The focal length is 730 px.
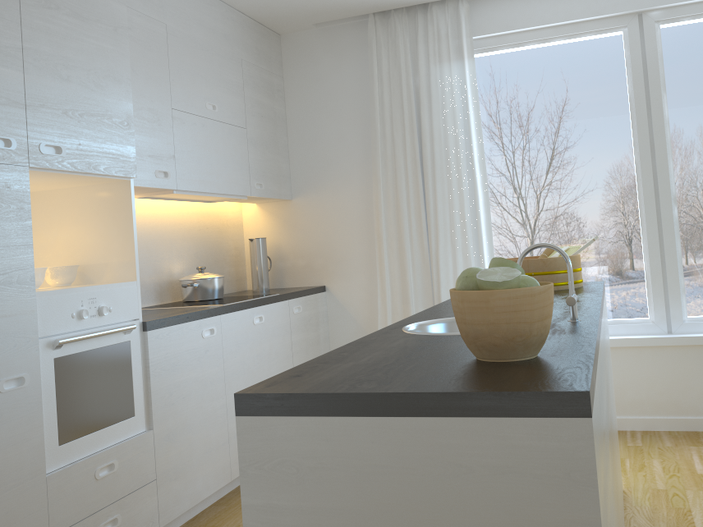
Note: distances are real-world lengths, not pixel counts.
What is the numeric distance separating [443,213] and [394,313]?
2.33 feet

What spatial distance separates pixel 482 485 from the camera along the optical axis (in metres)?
1.16

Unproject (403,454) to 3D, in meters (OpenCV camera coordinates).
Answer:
(0.08, 0.31, 1.20)

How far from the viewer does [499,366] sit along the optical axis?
1.36 m

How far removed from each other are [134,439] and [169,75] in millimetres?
1805

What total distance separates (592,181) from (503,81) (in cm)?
85

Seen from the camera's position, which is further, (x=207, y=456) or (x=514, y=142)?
(x=514, y=142)

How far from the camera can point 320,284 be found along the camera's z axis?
4943mm

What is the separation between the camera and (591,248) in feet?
14.5

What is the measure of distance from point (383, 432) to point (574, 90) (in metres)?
3.72

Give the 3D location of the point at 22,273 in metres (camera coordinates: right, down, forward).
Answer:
(-1.09, 0.03, 2.43)

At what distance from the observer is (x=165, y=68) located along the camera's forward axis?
143 inches

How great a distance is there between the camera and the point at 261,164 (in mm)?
4578

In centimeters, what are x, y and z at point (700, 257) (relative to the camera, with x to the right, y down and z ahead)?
(203, -4, 423)

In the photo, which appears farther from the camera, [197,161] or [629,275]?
[629,275]

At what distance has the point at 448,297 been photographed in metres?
4.52

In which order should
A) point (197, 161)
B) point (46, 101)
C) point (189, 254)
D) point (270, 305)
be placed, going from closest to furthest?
point (46, 101) < point (197, 161) < point (270, 305) < point (189, 254)

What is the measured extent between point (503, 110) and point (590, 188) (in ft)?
2.41

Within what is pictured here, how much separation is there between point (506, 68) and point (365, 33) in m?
0.96

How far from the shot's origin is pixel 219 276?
4.21 meters

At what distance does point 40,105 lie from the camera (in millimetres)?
2533

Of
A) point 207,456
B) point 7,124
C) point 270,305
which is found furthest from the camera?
point 270,305

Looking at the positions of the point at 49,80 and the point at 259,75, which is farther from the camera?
the point at 259,75
